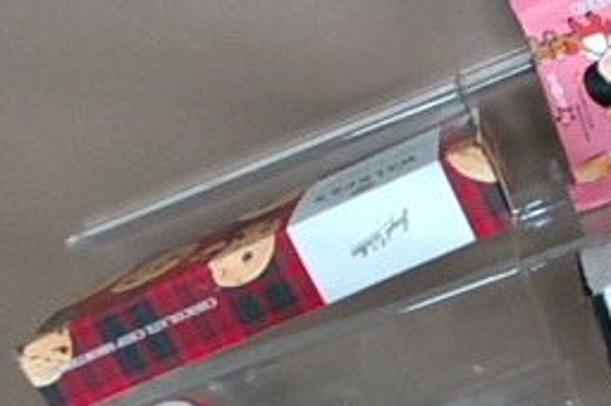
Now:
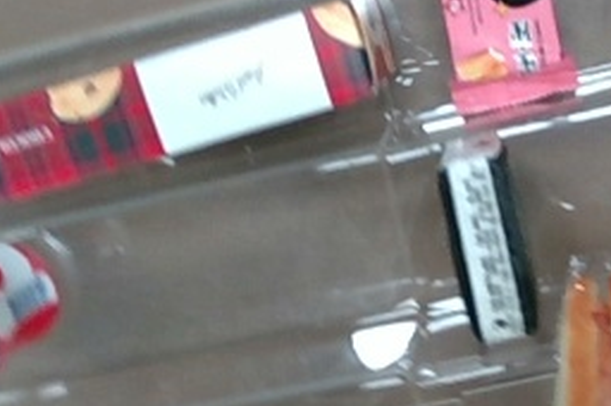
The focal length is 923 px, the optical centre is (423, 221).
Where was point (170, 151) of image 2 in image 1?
[329, 302]
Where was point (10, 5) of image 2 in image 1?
[128, 160]
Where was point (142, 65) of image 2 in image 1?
[293, 229]
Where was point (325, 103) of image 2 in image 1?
[469, 238]
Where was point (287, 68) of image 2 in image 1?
[430, 212]
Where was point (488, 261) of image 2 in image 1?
out of view
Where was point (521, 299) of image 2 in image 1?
out of view
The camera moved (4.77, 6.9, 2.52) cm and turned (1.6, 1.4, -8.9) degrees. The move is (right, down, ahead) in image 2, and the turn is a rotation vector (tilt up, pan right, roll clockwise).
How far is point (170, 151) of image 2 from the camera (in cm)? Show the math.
In image 1: (329, 302)
Lens distortion: small
With the camera's turn undone = (329, 302) rotated by (-1.6, -1.4, 8.9) degrees = (292, 311)
Parallax in y = 311 - 151 = 160 px
Pixels from centre = 311 - 221 = 90 px
Depth = (focal length * move down - pixels from centre * move ahead) / parallax = (923 * 6.9 - 90 * 2.52) / 160 = (6368.7 - 226.8) / 160 = 6141.9 / 160 = 38.4 cm
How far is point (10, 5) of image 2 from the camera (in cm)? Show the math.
In image 1: (128, 160)
Lens distortion: small
With the camera's turn undone = (128, 160) rotated by (-1.6, -1.4, 8.9) degrees = (115, 138)
Parallax in y = 138 - 5 = 133 px
Pixels from centre = 138 - 221 = -83 px
Depth = (focal length * move down - pixels from centre * move ahead) / parallax = (923 * 6.9 - (-83) * 2.52) / 133 = (6368.7 - (-209.16)) / 133 = 6577.86 / 133 = 49.5 cm
